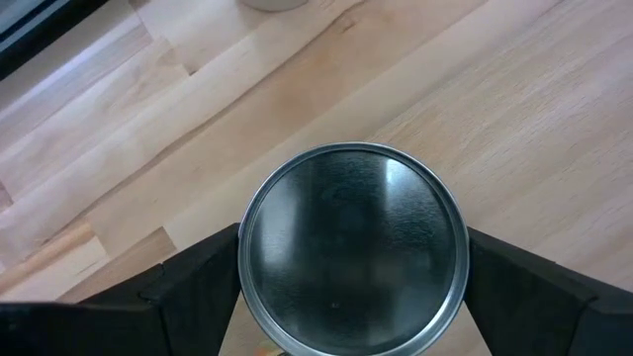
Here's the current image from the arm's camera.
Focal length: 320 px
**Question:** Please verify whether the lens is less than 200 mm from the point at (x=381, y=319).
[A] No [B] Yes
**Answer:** B

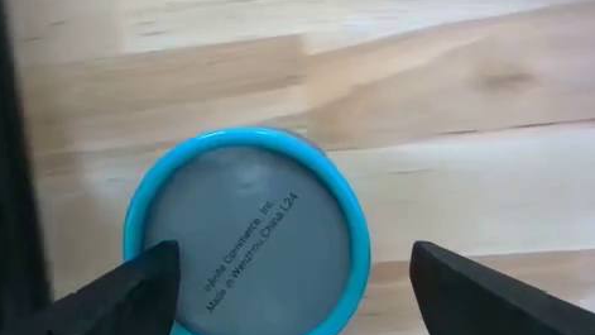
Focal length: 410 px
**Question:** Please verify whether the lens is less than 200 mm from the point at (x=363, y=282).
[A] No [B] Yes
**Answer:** B

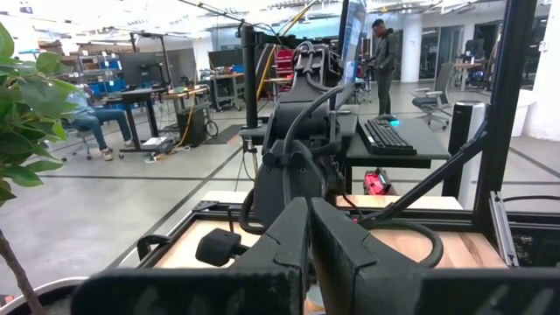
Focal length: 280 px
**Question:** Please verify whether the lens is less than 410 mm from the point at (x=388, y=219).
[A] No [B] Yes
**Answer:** A

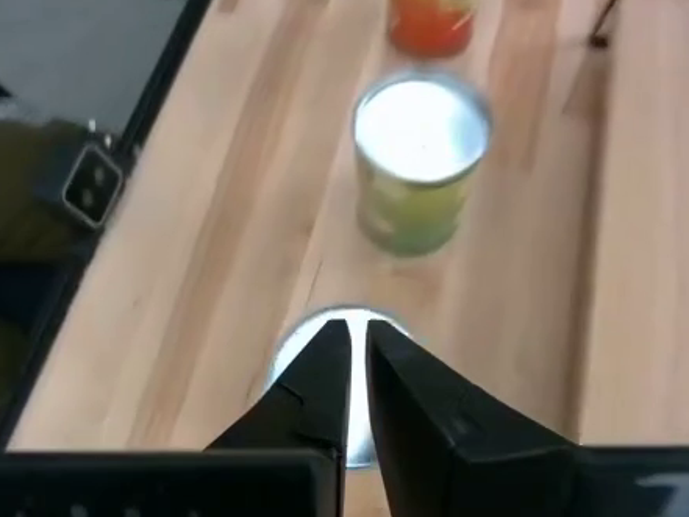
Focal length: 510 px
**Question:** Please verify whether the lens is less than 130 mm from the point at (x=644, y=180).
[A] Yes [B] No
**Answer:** B

